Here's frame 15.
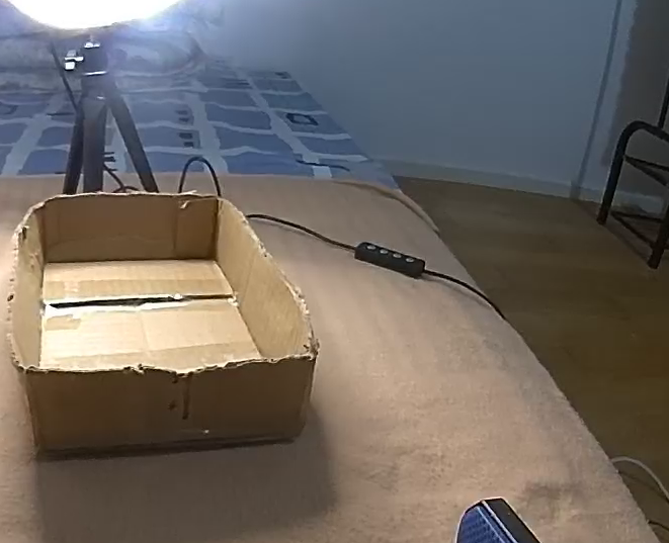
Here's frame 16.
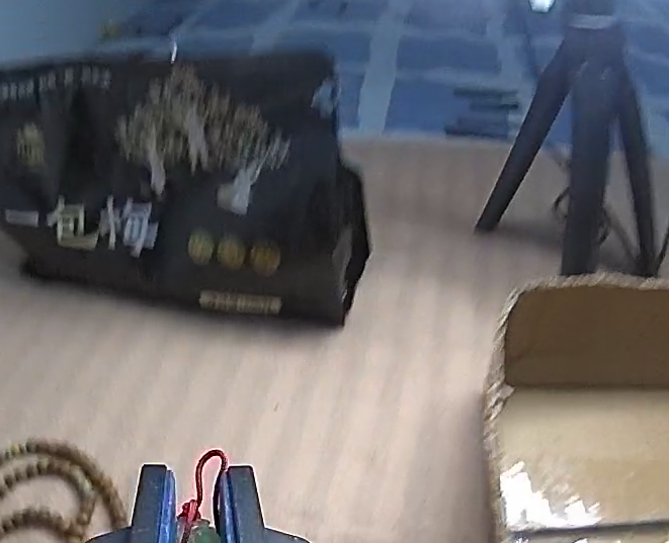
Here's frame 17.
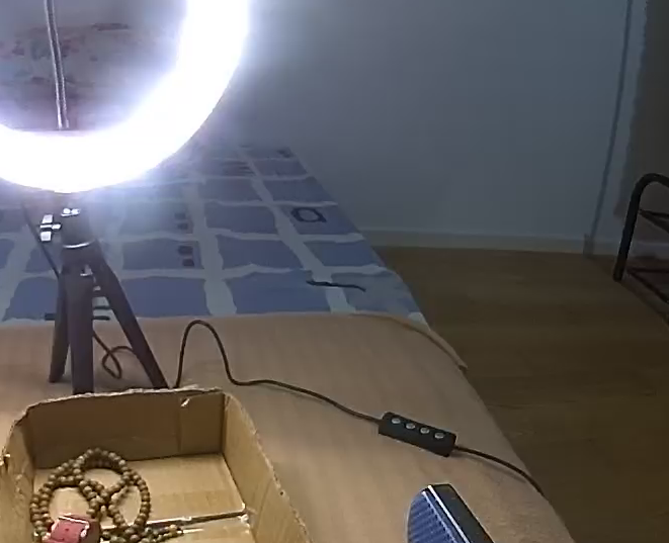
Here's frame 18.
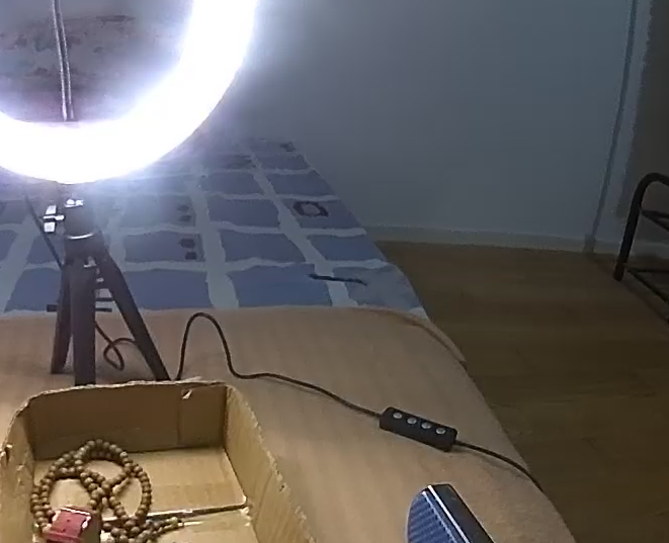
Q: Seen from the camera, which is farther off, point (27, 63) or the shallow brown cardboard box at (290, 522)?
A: point (27, 63)
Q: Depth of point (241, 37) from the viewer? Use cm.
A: 39.6 centimeters
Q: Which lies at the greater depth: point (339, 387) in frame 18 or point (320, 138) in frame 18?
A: point (320, 138) in frame 18
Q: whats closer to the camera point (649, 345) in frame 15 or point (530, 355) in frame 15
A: point (530, 355) in frame 15
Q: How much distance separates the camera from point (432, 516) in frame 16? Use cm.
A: 25.2 centimeters
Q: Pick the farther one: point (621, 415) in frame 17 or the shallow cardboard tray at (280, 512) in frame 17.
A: point (621, 415) in frame 17
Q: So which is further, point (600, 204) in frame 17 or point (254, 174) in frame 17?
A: point (600, 204) in frame 17
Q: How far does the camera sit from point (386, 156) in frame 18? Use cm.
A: 186.6 centimeters
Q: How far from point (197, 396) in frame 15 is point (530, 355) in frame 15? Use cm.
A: 32.3 centimeters
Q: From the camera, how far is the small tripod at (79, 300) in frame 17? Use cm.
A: 46.0 centimeters
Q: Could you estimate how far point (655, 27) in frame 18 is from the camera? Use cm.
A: 188.7 centimeters
